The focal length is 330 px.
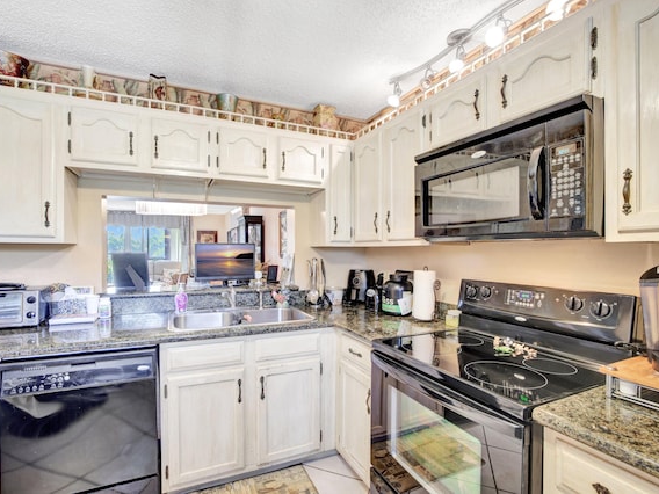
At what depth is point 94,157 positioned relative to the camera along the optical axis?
1796 millimetres

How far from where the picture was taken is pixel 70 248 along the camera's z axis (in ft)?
6.62

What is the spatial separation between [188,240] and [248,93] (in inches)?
198

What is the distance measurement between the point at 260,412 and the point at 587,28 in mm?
2237

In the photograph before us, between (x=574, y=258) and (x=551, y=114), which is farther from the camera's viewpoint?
(x=574, y=258)

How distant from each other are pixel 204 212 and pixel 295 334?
5.71 feet

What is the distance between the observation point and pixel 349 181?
249 centimetres

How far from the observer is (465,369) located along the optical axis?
4.09 feet

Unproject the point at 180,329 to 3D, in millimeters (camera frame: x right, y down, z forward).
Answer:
(-817, 453, 1782)

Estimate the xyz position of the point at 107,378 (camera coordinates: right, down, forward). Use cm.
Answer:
(-105, 62, 153)

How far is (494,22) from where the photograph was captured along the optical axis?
5.57 feet

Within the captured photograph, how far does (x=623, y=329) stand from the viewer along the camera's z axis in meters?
1.25

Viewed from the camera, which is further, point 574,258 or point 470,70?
point 470,70

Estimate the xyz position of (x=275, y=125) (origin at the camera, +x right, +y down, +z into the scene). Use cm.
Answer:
(-41, -92, 249)

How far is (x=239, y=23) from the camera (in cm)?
168

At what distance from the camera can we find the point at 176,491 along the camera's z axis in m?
1.74

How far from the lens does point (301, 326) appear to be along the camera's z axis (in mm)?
1962

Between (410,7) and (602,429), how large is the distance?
5.86 ft

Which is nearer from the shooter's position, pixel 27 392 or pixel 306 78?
pixel 27 392

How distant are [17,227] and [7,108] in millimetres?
614

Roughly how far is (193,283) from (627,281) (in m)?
2.90

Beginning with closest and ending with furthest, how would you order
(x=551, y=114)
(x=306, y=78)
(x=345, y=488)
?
(x=551, y=114), (x=345, y=488), (x=306, y=78)

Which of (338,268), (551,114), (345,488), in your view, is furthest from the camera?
(338,268)
